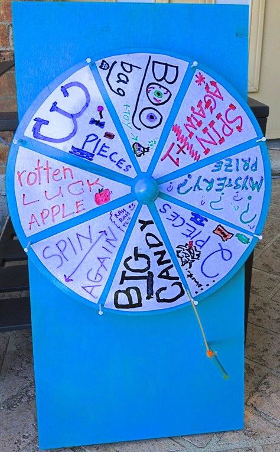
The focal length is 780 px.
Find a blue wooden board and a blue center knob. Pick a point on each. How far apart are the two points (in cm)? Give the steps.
Blue wooden board: pixel (113, 346), depth: about 191.1 cm
Blue center knob: pixel (146, 189), depth: about 175.5 cm
Offset in the image plane: about 38.6 cm
Depth offset = 191.1 - 175.5 = 15.6 cm
Distance = sqrt(offset in the image plane^2 + depth offset^2) = sqrt(38.6^2 + 15.6^2) = 41.6 cm
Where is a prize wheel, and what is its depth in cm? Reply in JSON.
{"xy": [138, 181], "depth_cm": 176.9}
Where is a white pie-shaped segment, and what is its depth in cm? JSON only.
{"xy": [143, 96], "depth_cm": 174.8}
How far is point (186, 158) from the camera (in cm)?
179.0
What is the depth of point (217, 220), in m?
1.832
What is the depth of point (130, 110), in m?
1.748
